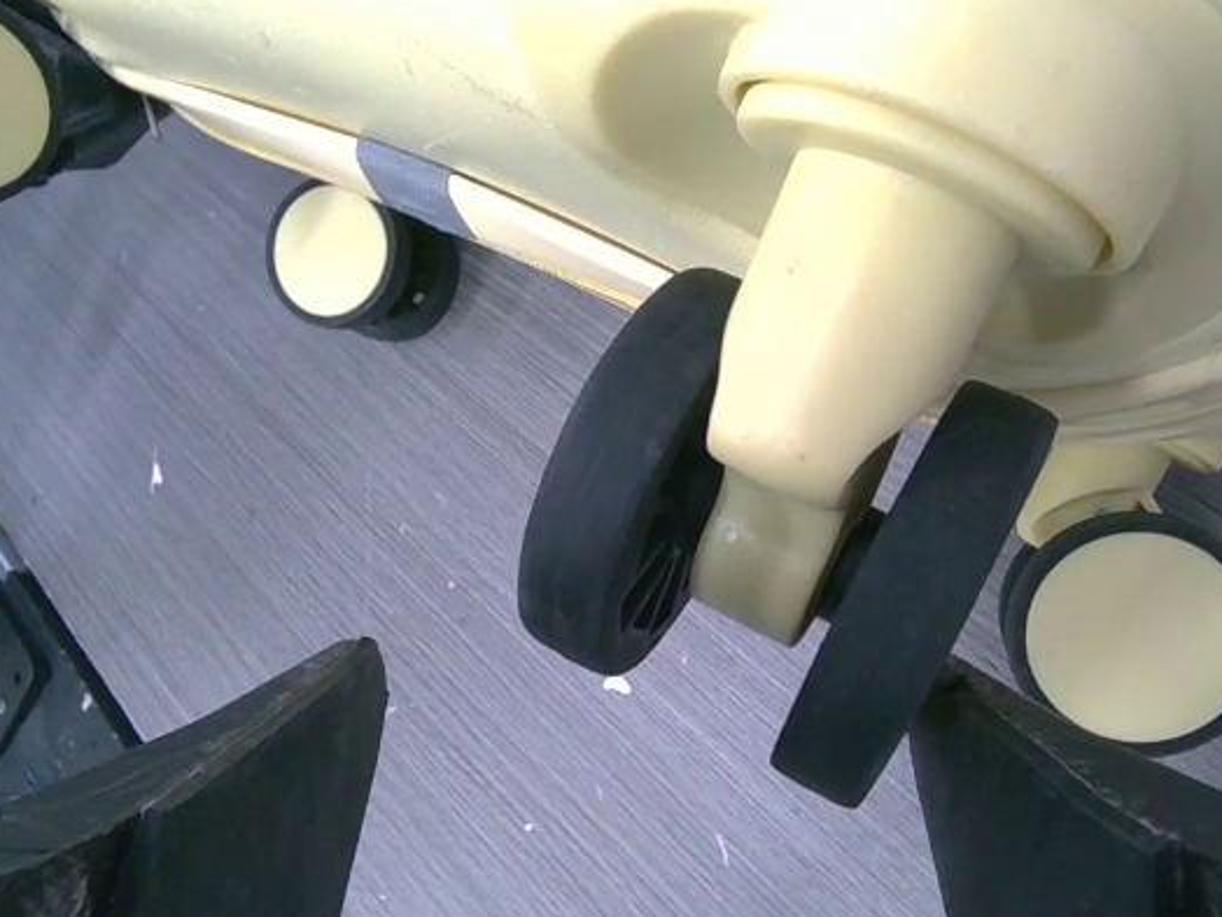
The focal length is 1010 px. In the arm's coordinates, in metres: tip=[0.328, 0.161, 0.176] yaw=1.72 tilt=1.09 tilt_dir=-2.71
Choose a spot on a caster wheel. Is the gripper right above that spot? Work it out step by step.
Caster wheel: pixel (362, 264)
Spot straight below the gripper: (919, 686)
Offset right in the image ≈ -0.178 m
Offset up in the image ≈ 0.148 m
Image right, in the arm's axes = (cos(yaw), sin(yaw)) = (cos(1.72), sin(1.72)) = (-0.149, 0.989)
Image up, in the arm's axes = (-sin(yaw), cos(yaw)) = (-0.989, -0.149)
Move = offset right * image right + offset up * image up = -0.178 * (-0.149, 0.989) + 0.148 * (-0.989, -0.149) = (-0.120, -0.198) m
Target = tip + move = (0.328, 0.161) + (-0.120, -0.198) = (0.208, -0.037) m
Length of the move = sqrt((-0.120)^2 + (-0.198)^2) = 0.232 m
Lined up (within 0.02 m)? 0.232 >= 0.02, so no
